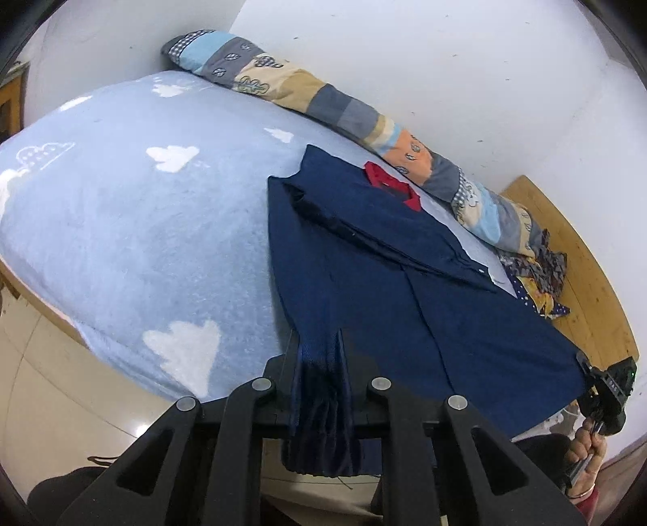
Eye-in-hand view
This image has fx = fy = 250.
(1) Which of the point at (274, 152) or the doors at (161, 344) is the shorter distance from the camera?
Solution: no doors in this image
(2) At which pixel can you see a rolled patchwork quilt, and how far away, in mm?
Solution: (324, 100), 685 millimeters
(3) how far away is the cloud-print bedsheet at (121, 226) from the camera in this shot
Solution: around 206 millimeters
